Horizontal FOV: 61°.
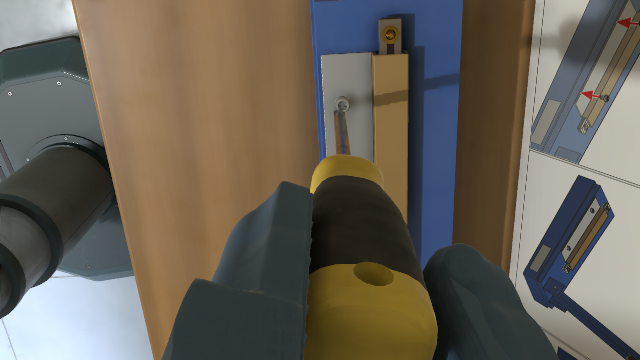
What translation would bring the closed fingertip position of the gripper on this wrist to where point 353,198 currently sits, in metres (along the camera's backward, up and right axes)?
(-0.002, 0.011, 0.016)

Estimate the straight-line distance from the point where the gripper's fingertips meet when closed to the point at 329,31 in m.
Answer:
0.178

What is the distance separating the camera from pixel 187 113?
14.87 inches

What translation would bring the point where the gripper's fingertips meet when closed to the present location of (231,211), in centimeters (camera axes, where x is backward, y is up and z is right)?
(-25.8, -0.7, -6.1)

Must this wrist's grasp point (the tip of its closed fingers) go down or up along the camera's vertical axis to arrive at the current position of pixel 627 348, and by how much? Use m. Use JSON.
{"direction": "down", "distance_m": 0.090}

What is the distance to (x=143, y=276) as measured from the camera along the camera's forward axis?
1.419 ft

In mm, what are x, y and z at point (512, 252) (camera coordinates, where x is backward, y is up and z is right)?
(-410, -55, 146)

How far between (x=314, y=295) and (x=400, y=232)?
0.038 meters

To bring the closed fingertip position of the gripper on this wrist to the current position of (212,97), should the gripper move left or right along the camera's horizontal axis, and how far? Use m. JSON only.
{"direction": "left", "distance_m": 0.068}

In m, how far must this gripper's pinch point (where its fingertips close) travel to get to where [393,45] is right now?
0.172

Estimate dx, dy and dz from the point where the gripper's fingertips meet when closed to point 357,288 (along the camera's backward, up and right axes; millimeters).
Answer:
(39, -6, 14)

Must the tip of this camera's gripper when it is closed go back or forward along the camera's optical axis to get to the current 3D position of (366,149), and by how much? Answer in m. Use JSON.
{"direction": "forward", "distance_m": 0.172}

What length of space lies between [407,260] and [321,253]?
21 mm

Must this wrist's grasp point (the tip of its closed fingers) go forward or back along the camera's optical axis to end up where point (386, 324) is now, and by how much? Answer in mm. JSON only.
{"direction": "back", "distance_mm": 43}

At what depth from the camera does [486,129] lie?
379 millimetres

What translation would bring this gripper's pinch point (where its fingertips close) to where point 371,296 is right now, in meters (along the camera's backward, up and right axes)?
(0.041, -0.007, 0.017)

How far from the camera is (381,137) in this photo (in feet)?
1.010

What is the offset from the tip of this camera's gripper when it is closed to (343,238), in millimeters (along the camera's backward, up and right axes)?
(21, 3, 12)

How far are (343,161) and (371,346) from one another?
9.0 centimetres

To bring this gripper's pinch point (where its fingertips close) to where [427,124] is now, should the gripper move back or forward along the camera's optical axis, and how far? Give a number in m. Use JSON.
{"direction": "forward", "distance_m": 0.168}
